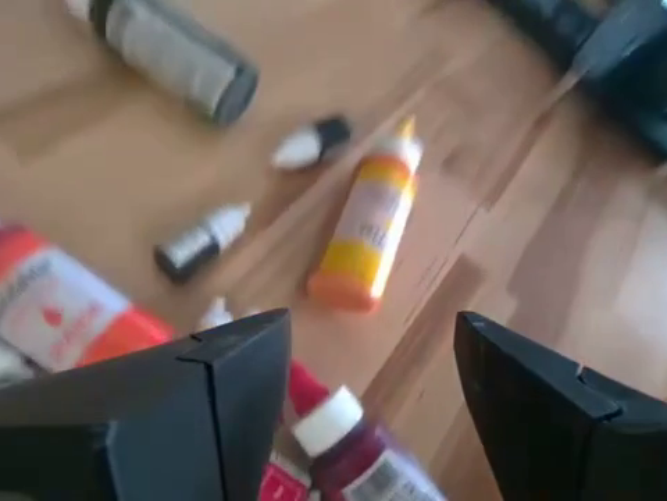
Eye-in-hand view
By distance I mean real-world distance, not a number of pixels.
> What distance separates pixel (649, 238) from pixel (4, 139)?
around 40.0 cm
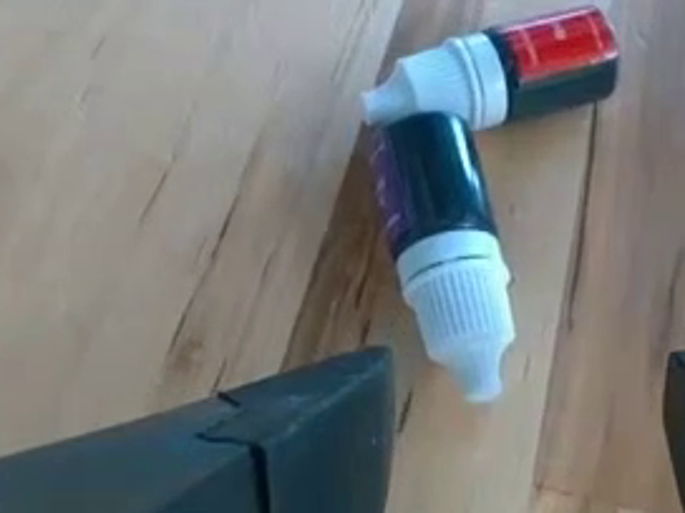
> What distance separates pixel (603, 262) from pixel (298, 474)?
around 9.2 cm
